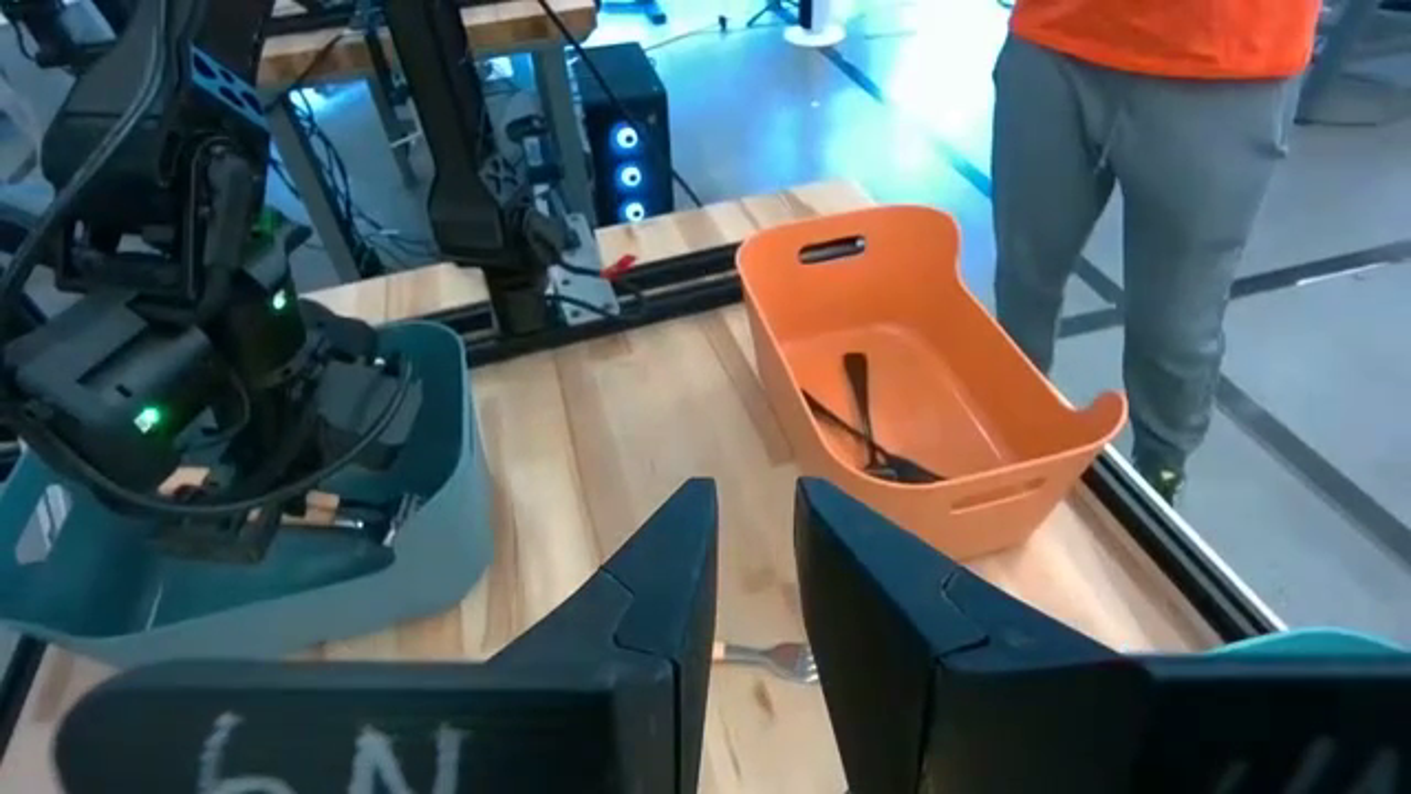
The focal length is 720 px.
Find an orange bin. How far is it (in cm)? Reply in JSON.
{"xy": [854, 287], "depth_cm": 62.3}
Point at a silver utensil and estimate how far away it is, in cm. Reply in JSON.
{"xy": [785, 660], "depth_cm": 43.7}
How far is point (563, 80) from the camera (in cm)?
158.6
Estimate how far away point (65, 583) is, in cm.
44.2
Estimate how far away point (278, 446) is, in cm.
39.6
